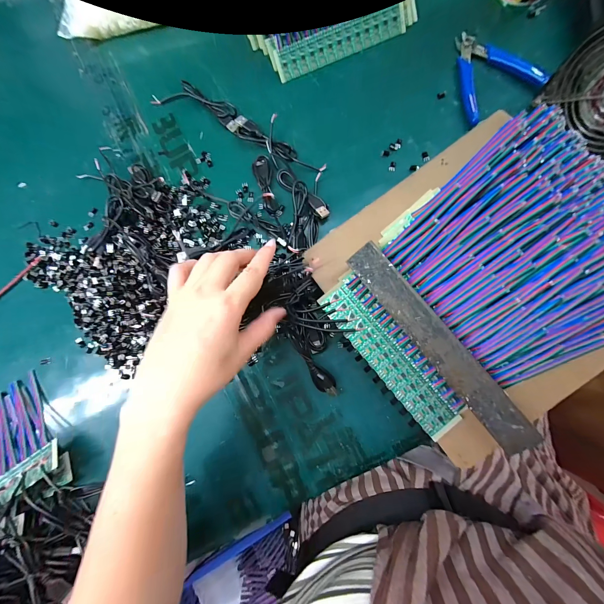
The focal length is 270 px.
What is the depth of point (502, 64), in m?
0.306
